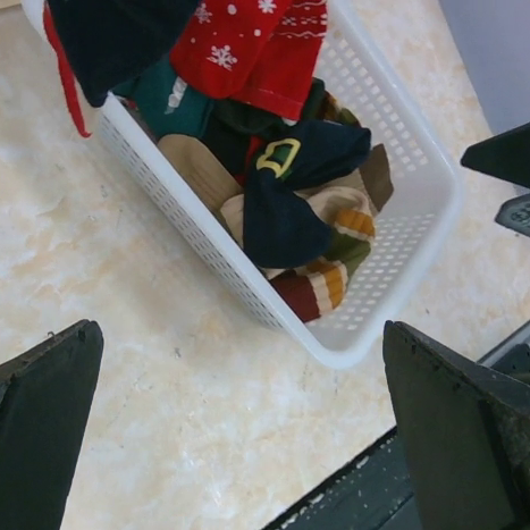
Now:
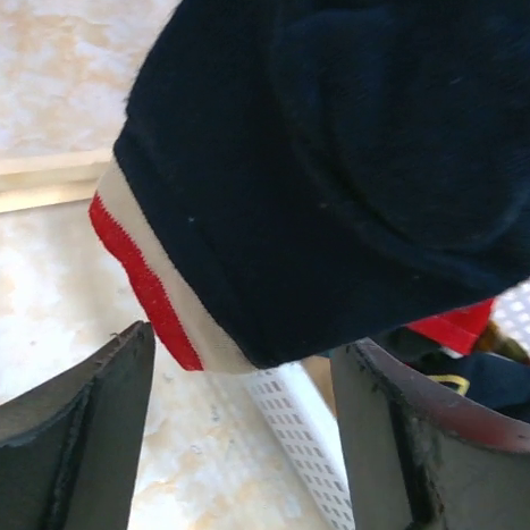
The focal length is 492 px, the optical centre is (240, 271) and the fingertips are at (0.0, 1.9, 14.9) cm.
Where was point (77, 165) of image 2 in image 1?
out of view
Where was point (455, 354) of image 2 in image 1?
[291, 122]
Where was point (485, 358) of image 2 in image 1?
[316, 123]
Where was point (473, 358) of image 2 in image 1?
[305, 123]
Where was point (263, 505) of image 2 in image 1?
[152, 253]
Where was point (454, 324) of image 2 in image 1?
[285, 96]
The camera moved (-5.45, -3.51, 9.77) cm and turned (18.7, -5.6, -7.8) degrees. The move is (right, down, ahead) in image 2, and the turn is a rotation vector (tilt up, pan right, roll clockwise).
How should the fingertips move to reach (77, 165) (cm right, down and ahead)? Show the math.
In image 1: out of view, so can't triangulate
Depth ≈ 29.3 cm
Right of the camera = (x - centre x) · depth / focal length = (77 - 240) · 29.3 / 492 = -9.7 cm
Down from the camera = (y - centre y) · depth / focal length = (165 - 271) · 29.3 / 492 = -6.3 cm
Offset = (right, down, depth) - fingertips = (-9.7, -6.3, 29.3) - (0.0, 1.9, 14.9) = (-9.7, -8.2, 14.4) cm
Between the fingers? no
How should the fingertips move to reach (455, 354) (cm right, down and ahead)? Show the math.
In image 1: (291, 122)
Lens distortion: small
Corrected for the turn = (291, 122) rotated by (-18.7, 5.6, 7.8) degrees = (346, 297)
Disparity in x = 346 - 455 = -109 px
Pixels from centre = 346 - 240 = 106 px
Depth = (focal length · move right - pixels from centre · move ahead) / disparity = (492 · (-5.45) - 106 · 9.77) / (-109) = (-2681.4 - 1035.62) / (-109) = -3717.02 / (-109) = 34.1 cm
Right of the camera = (x - centre x) · depth / focal length = (455 - 240) · 34.1 / 492 = 14.9 cm
Down from the camera = (y - centre y) · depth / focal length = (354 - 271) · 34.1 / 492 = 5.8 cm
Offset = (right, down, depth) - fingertips = (14.9, 5.8, 34.1) - (0.0, 1.9, 14.9) = (14.9, 3.9, 19.2) cm
Between the fingers? no
